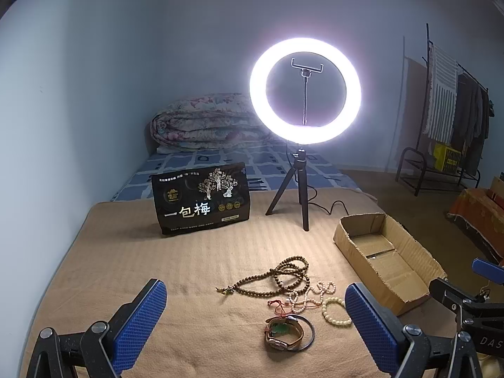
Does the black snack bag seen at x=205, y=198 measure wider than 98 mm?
yes
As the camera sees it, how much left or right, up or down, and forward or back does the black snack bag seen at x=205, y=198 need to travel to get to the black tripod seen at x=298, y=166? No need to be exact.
right: 232 mm / up: 82 mm / forward: 10 mm
